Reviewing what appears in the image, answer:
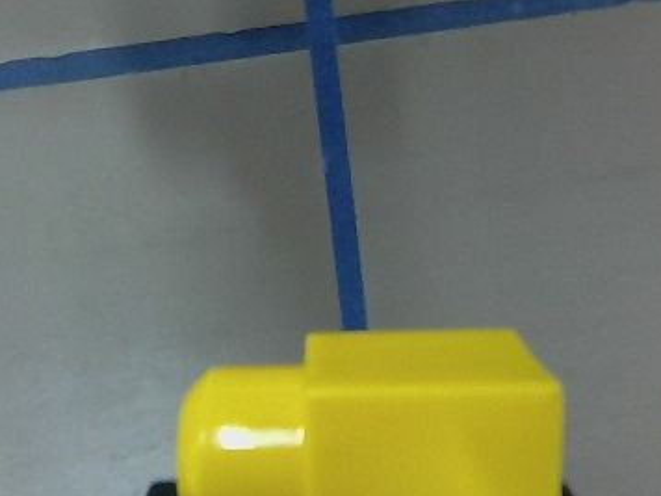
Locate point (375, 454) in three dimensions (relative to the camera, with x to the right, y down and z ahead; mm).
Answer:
(7, 31, 132)

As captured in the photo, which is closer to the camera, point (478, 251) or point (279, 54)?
point (279, 54)

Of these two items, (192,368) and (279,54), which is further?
(192,368)

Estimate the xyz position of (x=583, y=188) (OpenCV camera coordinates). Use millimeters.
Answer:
(99, -23, 340)

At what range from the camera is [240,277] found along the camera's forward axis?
329mm

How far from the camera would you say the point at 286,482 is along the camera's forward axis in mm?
135

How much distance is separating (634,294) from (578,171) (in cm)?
5.7

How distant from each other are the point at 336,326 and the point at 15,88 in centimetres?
14.9

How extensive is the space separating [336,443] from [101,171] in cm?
20.9

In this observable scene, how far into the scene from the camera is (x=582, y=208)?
1.122 feet

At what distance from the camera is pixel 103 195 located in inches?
12.42

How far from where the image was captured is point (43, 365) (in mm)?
326

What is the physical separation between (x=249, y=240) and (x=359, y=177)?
48 millimetres

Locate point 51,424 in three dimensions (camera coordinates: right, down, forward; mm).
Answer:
(-108, 68, 332)

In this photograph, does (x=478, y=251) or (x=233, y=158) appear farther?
(x=478, y=251)

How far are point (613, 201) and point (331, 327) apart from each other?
0.400ft

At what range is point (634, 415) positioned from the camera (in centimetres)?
36.5

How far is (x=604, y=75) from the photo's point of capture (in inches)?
13.03

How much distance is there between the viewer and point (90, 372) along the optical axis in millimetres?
329

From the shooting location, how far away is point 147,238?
0.321 metres

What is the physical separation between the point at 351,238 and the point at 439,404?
0.203m
